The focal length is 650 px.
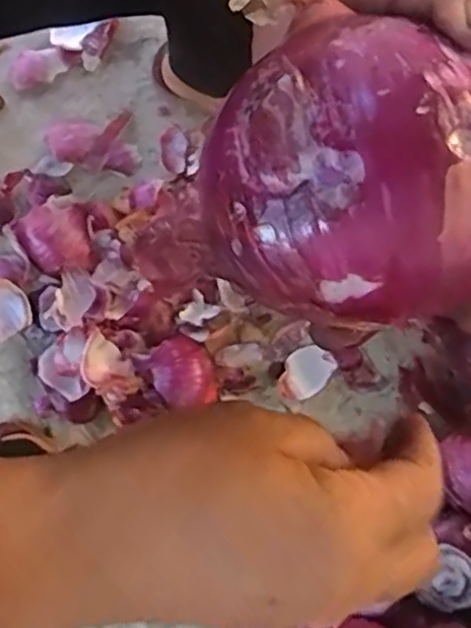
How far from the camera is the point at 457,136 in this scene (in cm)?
16.2

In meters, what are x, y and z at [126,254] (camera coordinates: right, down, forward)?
(-0.123, -0.068, 0.719)

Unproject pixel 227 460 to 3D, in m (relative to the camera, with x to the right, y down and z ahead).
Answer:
(-0.003, 0.043, 0.201)

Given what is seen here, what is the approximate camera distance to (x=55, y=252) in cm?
69.5

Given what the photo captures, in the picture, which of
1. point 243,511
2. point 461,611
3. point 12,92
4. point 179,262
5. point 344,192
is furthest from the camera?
point 12,92

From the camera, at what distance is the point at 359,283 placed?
17.8cm

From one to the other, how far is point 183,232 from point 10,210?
1.810ft

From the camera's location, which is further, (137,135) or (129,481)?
(137,135)

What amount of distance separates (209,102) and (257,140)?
56.1 cm

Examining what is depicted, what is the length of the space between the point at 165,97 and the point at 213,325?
276 mm

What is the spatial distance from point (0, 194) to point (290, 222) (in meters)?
0.64

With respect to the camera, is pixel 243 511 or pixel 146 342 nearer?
pixel 243 511

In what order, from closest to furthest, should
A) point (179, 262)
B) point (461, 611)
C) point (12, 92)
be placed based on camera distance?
1. point (179, 262)
2. point (461, 611)
3. point (12, 92)

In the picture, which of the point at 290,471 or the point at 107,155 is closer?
the point at 290,471

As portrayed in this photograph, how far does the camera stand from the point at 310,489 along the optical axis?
0.665ft

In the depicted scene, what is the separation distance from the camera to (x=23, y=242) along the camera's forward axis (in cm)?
70.3

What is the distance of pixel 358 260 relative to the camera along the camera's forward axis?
0.17m

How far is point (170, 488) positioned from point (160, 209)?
1.769 feet

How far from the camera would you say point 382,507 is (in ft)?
0.68

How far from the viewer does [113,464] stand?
0.649 ft

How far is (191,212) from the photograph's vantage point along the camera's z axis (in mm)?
700

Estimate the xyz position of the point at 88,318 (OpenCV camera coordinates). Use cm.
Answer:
(-15.9, 0.3, 69.8)
